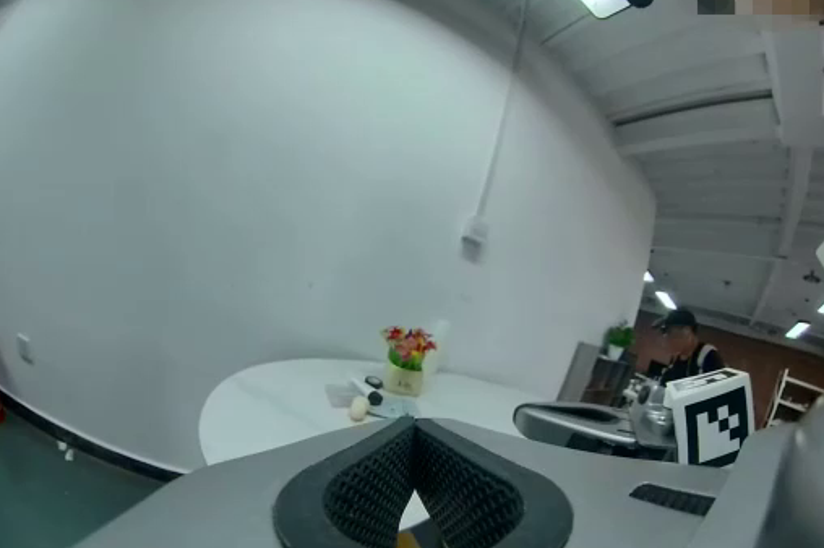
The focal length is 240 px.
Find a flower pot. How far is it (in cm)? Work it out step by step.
Position in the image: (404, 381)
Edge pixels: (384, 376), (422, 386)
Span in pixels = √((422 − 384)² + (386 − 376)²) = 39 px
Actual span ≈ 11.3 cm
Depth = focal length × actual span / span in pixels = 240 × 11.3 / 39 = 69.5 cm
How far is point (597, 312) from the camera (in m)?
1.321
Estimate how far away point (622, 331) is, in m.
1.347
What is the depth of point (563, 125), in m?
1.009
